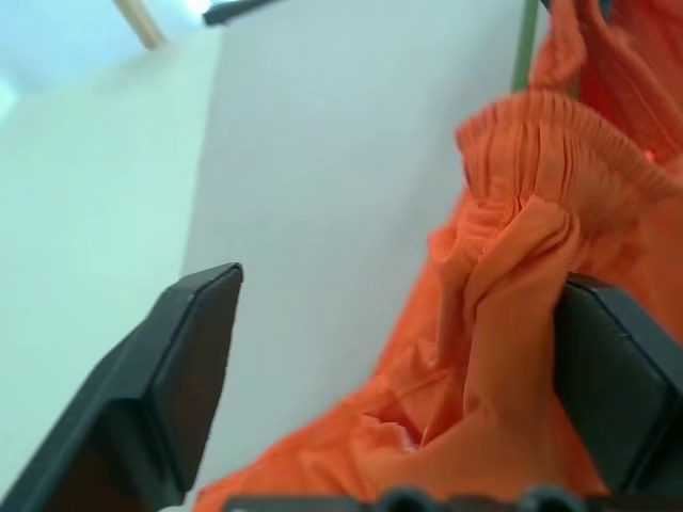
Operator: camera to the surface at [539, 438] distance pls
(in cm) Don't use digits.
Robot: Nine centimetres
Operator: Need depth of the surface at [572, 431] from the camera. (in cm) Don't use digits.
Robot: Nine centimetres
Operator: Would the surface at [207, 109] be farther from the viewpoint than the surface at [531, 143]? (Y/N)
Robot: Y
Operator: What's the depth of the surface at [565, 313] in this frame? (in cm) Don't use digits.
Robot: Eight centimetres
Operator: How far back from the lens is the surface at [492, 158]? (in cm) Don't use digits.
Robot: Nine centimetres
